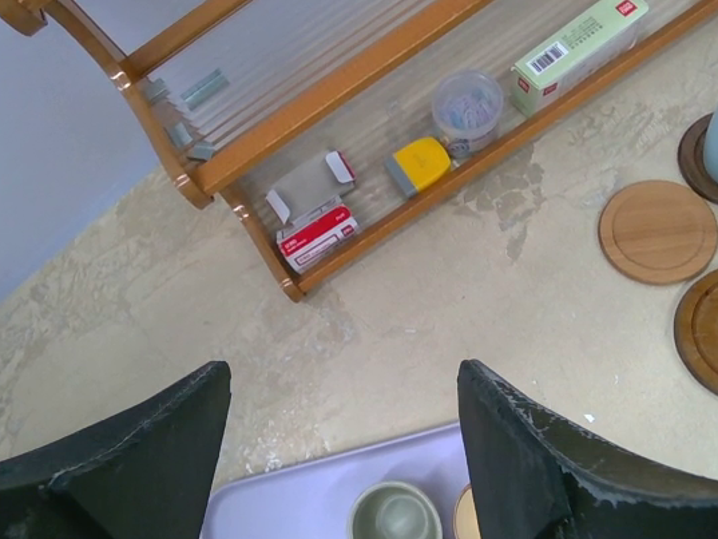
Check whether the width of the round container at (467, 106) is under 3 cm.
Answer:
No
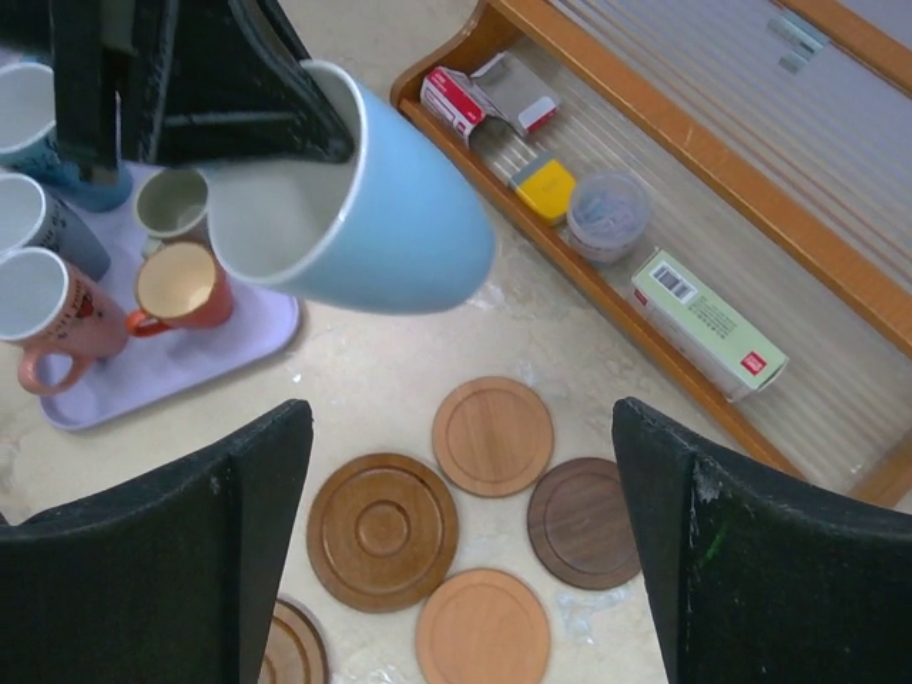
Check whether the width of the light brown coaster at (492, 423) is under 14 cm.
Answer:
Yes
